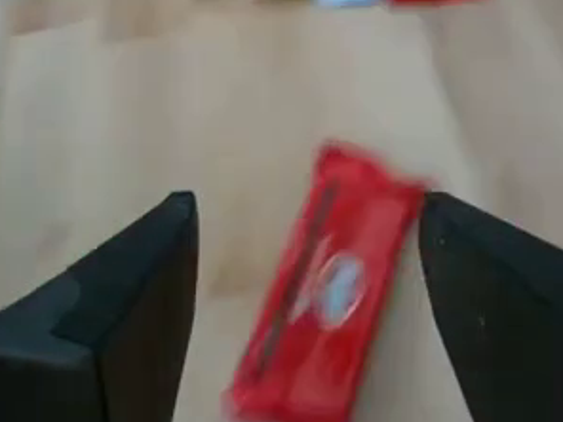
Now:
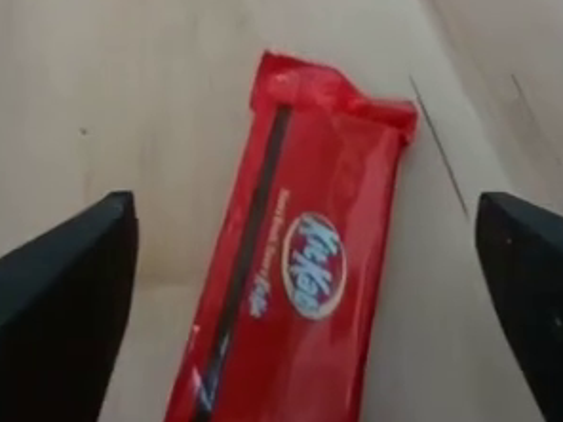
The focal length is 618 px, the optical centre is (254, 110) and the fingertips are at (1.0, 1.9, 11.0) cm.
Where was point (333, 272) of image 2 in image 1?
[352, 296]
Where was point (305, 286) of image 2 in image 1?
[331, 303]
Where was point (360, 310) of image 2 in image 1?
[365, 321]
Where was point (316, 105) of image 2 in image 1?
[355, 182]
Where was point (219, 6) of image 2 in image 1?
[300, 105]
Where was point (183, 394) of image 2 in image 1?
[247, 360]
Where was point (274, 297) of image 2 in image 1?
[310, 309]
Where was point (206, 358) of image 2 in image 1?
[263, 339]
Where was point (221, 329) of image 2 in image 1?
[274, 325]
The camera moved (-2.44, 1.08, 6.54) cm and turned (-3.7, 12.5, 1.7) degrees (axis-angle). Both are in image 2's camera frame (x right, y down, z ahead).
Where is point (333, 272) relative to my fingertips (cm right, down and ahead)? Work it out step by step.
In image 1: (352, 296)
Lens distortion: small
Corrected for the turn = (352, 296) rotated by (3.7, -12.5, -1.7) degrees = (221, 250)
Shift in x = 221 - 333 = -112 px
Pixels from centre = 221 - 254 = -33 px
Depth = (focal length * move right - pixels from centre * move ahead) / shift = (618 * (-2.44) - (-33) * 6.54) / (-112) = (-1507.92 - (-215.82)) / (-112) = -1292.1 / (-112) = 11.5 cm
Right of the camera = (x - centre x) * depth / focal length = (333 - 254) * 11.5 / 618 = 1.5 cm
Down from the camera = (y - centre y) * depth / focal length = (272 - 110) * 11.5 / 618 = 3.0 cm
From the fingertips = (right, down, depth) - fingertips = (1.5, 3.0, 11.5) - (1.0, 1.9, 11.0) = (0.5, 1.1, 0.5) cm
Would closing now pinch that exact spot? maybe
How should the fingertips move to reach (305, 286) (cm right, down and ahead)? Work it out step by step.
In image 1: (331, 303)
Lens distortion: small
Corrected for the turn = (331, 303) rotated by (3.7, -12.5, -1.7) degrees = (200, 259)
Shift in x = 200 - 305 = -105 px
Pixels from centre = 200 - 254 = -54 px
Depth = (focal length * move right - pixels from centre * move ahead) / shift = (618 * (-2.44) - (-54) * 6.54) / (-105) = (-1507.92 - (-353.16)) / (-105) = -1154.76 / (-105) = 11.0 cm
Right of the camera = (x - centre x) * depth / focal length = (305 - 254) * 11.0 / 618 = 0.9 cm
Down from the camera = (y - centre y) * depth / focal length = (286 - 110) * 11.0 / 618 = 3.1 cm
From the fingertips = (right, down, depth) - fingertips = (0.9, 3.1, 11.0) - (1.0, 1.9, 11.0) = (-0.1, 1.2, 0.0) cm
Would closing now pinch that exact spot? maybe
